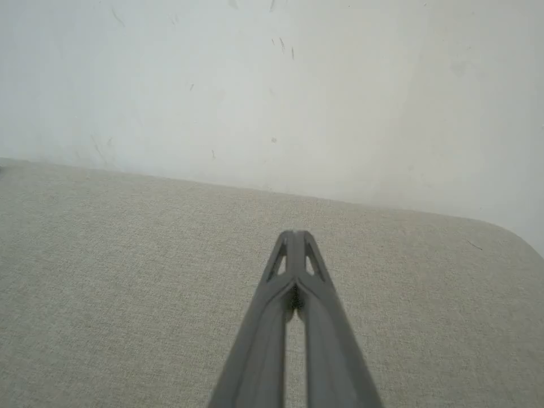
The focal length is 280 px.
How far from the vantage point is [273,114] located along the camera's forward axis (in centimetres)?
51.7

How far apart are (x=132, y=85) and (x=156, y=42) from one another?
0.100 m

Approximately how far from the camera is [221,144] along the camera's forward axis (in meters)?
0.573

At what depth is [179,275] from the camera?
0.285 meters

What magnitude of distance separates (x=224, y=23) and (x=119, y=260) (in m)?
0.384

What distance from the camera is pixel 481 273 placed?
0.320 meters

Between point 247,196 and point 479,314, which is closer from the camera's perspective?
point 479,314

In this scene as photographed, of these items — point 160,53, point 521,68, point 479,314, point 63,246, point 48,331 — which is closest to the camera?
point 48,331

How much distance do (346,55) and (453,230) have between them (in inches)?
12.63

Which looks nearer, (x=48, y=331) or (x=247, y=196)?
(x=48, y=331)

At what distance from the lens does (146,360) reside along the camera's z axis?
0.715ft

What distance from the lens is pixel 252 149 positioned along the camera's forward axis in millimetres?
565

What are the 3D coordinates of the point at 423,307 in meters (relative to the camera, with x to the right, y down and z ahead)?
(0.151, 0.105, 0.269)

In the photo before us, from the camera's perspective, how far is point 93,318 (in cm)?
24.4

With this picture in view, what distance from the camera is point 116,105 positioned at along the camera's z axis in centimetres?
57.1

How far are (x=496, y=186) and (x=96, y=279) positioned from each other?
0.649 meters

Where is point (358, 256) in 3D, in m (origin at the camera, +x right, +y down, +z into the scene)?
(0.101, 0.063, 0.325)

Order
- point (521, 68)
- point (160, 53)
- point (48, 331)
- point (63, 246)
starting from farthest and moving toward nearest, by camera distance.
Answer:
1. point (160, 53)
2. point (521, 68)
3. point (63, 246)
4. point (48, 331)

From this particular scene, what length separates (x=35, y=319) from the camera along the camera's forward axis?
24.2 cm

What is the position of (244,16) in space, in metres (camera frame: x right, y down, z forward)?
(-0.043, -0.293, 0.437)

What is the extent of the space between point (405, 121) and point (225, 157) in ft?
1.153

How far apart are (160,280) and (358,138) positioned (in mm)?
403

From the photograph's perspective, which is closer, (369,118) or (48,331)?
(48,331)
